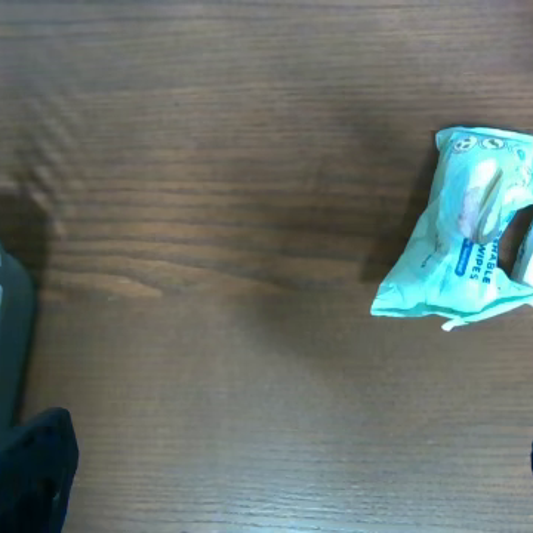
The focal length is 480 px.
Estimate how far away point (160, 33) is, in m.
0.328
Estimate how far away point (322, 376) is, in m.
0.262
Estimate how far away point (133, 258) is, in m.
0.288
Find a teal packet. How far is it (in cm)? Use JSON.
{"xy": [499, 169], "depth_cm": 24.1}
